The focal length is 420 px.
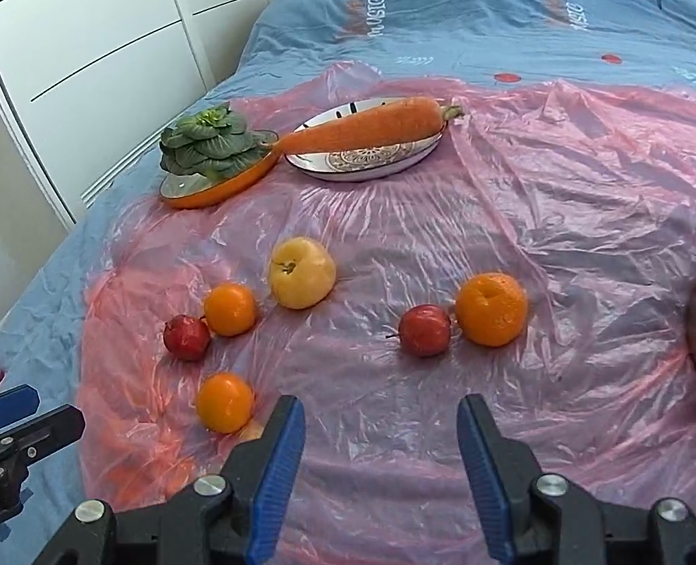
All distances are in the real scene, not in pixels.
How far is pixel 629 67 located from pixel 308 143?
1.888 feet

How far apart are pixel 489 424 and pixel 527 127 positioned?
418mm

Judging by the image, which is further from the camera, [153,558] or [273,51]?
[273,51]

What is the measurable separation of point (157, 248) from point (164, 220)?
73mm

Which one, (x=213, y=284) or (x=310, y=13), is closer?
(x=213, y=284)

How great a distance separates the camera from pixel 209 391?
9.82 inches

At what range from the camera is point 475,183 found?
13.55 inches

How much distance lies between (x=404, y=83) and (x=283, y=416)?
0.549 metres

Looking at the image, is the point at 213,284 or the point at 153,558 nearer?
the point at 153,558

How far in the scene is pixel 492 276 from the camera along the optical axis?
0.807 feet

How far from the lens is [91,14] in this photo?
0.817 m

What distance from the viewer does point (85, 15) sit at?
2.632ft

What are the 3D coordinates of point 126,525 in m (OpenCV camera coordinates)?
(-0.046, 0.048, 0.066)

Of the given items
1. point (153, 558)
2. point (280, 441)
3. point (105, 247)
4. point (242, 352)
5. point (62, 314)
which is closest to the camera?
point (153, 558)

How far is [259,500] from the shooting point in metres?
0.074

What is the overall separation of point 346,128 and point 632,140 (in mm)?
308

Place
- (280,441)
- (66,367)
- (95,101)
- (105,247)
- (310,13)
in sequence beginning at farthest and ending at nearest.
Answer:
(310,13) > (95,101) > (105,247) > (66,367) > (280,441)

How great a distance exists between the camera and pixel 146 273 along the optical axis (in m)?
0.378

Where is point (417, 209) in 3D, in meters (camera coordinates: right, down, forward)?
(0.058, -0.062, 0.348)

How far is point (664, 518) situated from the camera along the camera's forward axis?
0.053 metres

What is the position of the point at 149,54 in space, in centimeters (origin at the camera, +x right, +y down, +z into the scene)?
(-61.9, -69.7, 105.0)

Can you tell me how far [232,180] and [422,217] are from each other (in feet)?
0.788

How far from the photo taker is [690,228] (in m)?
0.237
